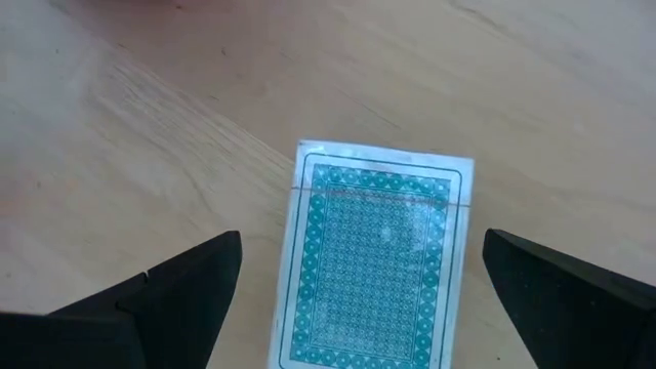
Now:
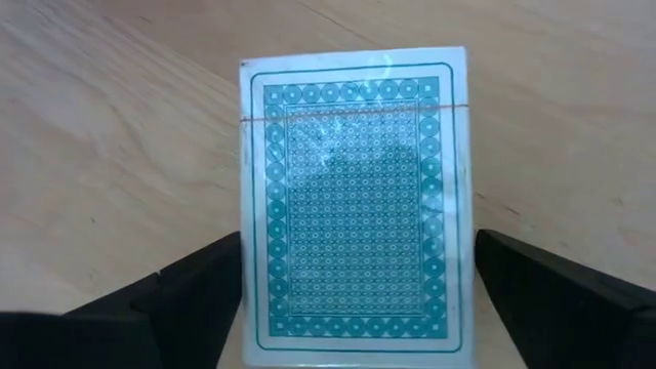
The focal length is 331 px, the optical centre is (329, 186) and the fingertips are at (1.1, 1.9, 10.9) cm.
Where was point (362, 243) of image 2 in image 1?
[373, 299]
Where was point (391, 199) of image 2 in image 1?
[399, 268]
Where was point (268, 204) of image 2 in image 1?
[303, 257]
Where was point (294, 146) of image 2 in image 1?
[331, 214]
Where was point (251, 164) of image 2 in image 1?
[295, 223]
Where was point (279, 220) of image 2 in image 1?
[310, 271]
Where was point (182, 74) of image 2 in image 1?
[246, 146]
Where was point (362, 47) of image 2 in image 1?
[394, 143]
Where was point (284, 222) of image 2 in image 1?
[314, 273]
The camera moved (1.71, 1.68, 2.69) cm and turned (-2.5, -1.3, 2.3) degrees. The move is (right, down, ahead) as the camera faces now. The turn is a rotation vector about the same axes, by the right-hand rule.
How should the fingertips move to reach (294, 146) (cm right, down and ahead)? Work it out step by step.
Same point in image 1: (331, 214)
Lens distortion: small
With the camera's turn undone = (331, 214) rotated by (2.5, 1.3, -2.3) degrees = (339, 199)
Parallax in y = 199 - 146 = 53 px
Pixels from centre = 199 - 186 = 13 px
Depth = (focal length · move down - pixels from centre · move ahead) / parallax = (331 · 1.68 - 13 · 2.69) / 53 = (556.08 - 34.97) / 53 = 521.11 / 53 = 9.8 cm
Right of the camera = (x - centre x) · depth / focal length = (294 - 329) · 9.8 / 331 = -1.0 cm
Down from the camera = (y - centre y) · depth / focal length = (146 - 186) · 9.8 / 331 = -1.2 cm
Offset = (right, down, depth) - fingertips = (-1.0, -1.2, 9.8) - (1.1, 1.9, 10.9) = (-2.1, -3.1, -1.1) cm
Between the fingers? no
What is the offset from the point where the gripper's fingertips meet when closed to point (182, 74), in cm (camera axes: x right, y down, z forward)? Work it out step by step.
Same point in image 1: (246, 146)
Lens distortion: small
With the camera's turn undone = (246, 146) rotated by (2.5, 1.3, -2.3) degrees = (252, 135)
Parallax in x = 252 - 182 = 70 px
Pixels from centre = 252 - 329 = -77 px
Depth = (focal length · move right - pixels from centre · move ahead) / parallax = (331 · 1.71 - (-77) · 2.69) / 70 = (566.01 - (-207.13)) / 70 = 773.14 / 70 = 11.0 cm
Right of the camera = (x - centre x) · depth / focal length = (182 - 329) · 11.0 / 331 = -4.9 cm
Down from the camera = (y - centre y) · depth / focal length = (74 - 186) · 11.0 / 331 = -3.7 cm
Offset = (right, down, depth) - fingertips = (-4.9, -3.7, 11.0) - (1.1, 1.9, 10.9) = (-6.0, -5.6, 0.1) cm
Between the fingers? no
